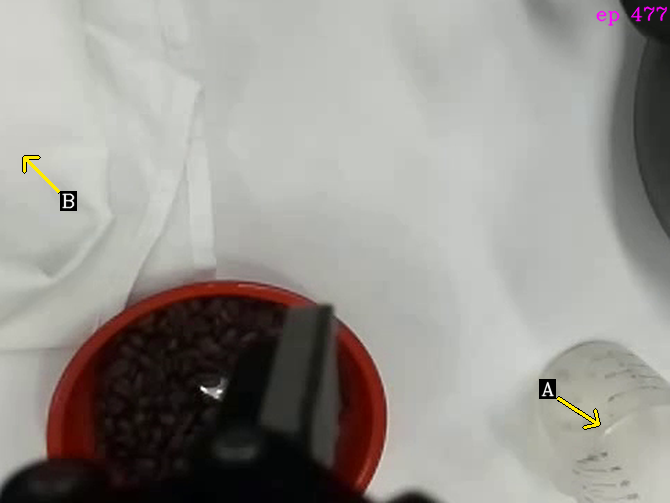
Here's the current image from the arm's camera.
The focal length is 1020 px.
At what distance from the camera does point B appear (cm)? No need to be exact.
50 centimeters.
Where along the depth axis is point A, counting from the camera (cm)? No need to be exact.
Approximately 52 centimeters.
